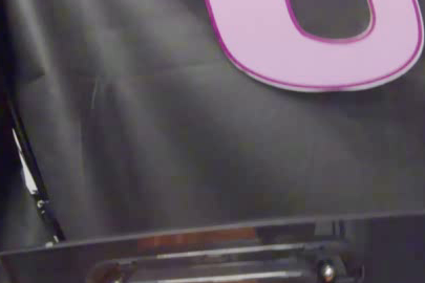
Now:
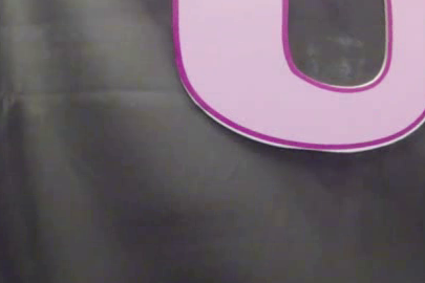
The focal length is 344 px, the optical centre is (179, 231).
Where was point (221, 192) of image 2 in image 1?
[274, 131]
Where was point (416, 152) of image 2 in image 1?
[424, 83]
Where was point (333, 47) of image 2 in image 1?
[328, 12]
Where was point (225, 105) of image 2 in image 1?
[261, 66]
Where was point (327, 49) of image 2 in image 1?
[324, 14]
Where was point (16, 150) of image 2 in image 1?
[116, 118]
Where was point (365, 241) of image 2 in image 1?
[401, 162]
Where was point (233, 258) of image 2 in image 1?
[294, 184]
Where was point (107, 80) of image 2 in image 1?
[173, 61]
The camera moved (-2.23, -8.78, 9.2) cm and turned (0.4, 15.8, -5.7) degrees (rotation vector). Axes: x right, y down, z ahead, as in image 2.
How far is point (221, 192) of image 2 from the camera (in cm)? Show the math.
Same point in image 1: (274, 131)
Lens distortion: too large to triangulate
Depth ≈ 31.9 cm
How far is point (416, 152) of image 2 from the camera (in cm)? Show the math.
Same point in image 1: (424, 83)
Lens distortion: too large to triangulate
Depth ≈ 28.3 cm
